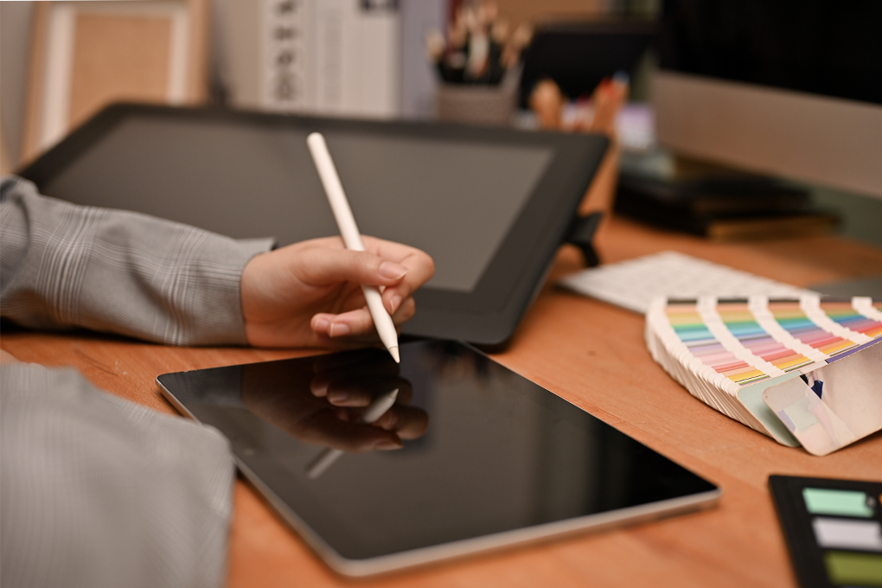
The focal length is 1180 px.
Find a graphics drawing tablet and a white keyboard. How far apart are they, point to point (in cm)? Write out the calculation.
Graphics drawing tablet: pixel (382, 179), depth: about 84.4 cm
White keyboard: pixel (669, 281), depth: about 85.1 cm
Difference in the image plane: about 22.0 cm
Depth difference = 85.1 - 84.4 = 0.7 cm
Straight-line distance = sqrt(difference in the image plane^2 + depth difference^2) = sqrt(22.0^2 + 0.7^2) = 22.0 cm
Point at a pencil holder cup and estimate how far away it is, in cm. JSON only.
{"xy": [476, 103], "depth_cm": 108.1}
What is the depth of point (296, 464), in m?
0.587
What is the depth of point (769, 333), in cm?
71.4
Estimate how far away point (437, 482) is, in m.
0.576
